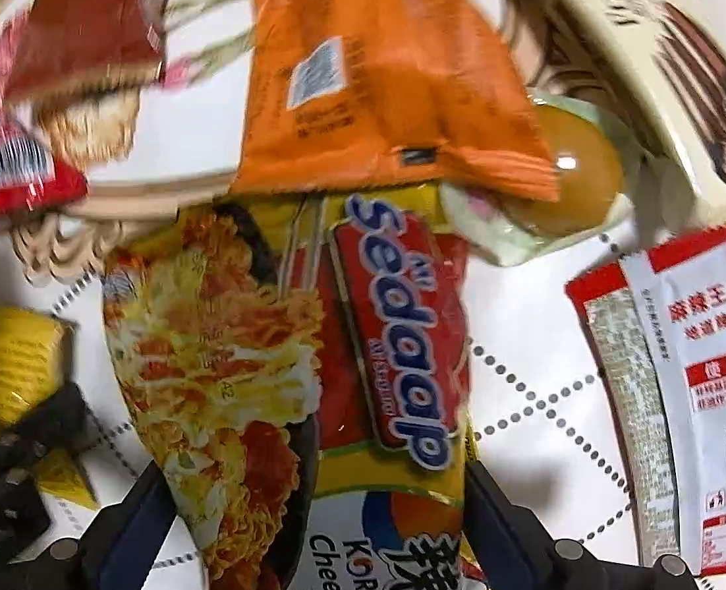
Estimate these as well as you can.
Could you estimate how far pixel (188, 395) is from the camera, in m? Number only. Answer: 0.082
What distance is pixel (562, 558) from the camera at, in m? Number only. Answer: 0.060
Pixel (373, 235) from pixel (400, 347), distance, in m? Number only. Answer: 0.025
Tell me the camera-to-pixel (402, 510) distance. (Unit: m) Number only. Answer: 0.077
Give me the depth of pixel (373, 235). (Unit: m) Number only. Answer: 0.088
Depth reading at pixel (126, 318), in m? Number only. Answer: 0.088
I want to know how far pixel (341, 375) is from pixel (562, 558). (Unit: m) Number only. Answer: 0.059
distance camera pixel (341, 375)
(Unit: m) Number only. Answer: 0.081
